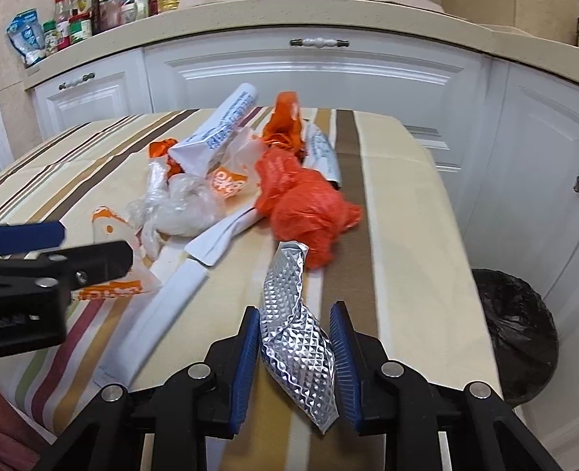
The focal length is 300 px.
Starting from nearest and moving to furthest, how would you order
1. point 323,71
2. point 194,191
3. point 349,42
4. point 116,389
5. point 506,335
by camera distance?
point 116,389 → point 194,191 → point 506,335 → point 349,42 → point 323,71

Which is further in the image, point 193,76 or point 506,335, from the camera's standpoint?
point 193,76

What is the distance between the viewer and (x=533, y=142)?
1.364 feet

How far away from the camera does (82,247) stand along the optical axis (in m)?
0.102

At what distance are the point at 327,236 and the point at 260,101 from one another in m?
0.536

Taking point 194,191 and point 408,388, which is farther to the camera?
point 194,191

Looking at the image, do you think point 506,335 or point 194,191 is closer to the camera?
point 194,191

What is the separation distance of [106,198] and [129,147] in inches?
6.06

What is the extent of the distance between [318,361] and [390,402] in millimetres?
41

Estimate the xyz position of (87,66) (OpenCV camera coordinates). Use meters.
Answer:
(-0.493, -0.415, 0.506)

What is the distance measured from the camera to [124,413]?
2.29 inches

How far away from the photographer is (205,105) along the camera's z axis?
0.605 meters

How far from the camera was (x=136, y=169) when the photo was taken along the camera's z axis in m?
0.301

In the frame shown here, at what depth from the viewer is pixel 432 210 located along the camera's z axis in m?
0.218

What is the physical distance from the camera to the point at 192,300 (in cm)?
15.4

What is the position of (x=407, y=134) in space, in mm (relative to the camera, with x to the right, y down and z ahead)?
(164, -142, 374)

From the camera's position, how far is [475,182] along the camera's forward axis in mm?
658

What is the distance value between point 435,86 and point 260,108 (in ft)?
1.319

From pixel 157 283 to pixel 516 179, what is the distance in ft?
2.184

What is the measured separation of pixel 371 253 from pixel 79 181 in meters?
0.341

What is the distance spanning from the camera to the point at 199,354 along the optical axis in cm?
12.8

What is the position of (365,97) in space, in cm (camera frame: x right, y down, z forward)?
(16.4, -30.3, 58.3)

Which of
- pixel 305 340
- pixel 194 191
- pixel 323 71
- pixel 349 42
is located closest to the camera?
pixel 305 340
